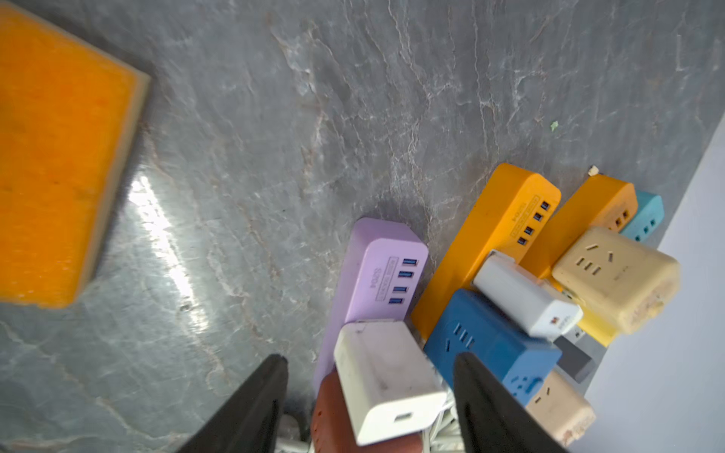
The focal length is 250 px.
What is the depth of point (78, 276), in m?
0.126
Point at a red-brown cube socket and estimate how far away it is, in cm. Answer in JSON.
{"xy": [333, 416], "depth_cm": 17.2}
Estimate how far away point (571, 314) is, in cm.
17.7
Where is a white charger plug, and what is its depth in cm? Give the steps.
Pixel: (386, 382)
Edge pixels: (342, 389), (432, 365)
Apparent size = √((432 − 342)² + (389 − 365)²) = 93 px
Real size ≈ 5.9 cm
Depth = focal length × real size / apparent size = 250 × 5.9 / 93 = 15.9 cm
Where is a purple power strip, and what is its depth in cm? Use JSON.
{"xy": [377, 275], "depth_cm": 17.2}
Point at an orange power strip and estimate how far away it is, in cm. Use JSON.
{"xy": [490, 234], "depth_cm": 19.4}
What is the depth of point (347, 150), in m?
0.164
